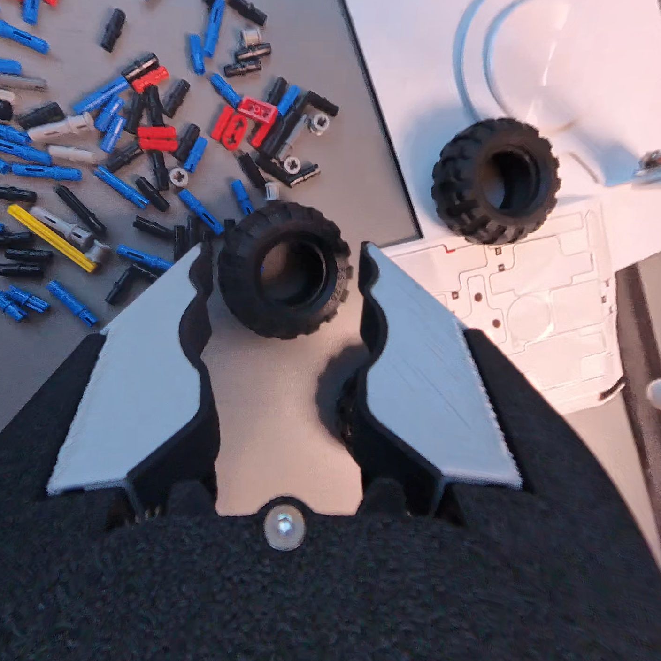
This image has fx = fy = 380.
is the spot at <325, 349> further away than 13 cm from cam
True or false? True.
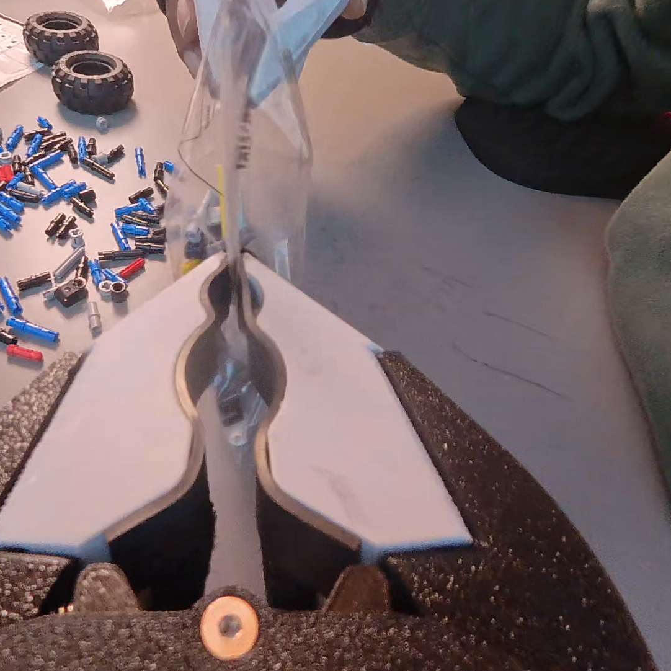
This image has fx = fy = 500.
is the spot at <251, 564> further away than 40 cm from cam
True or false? False.
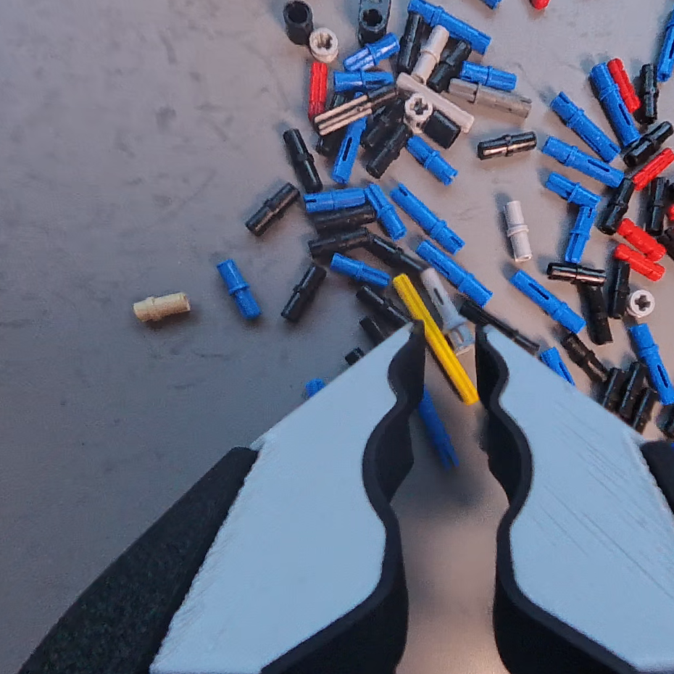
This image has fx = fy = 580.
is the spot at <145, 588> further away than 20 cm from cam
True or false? False.
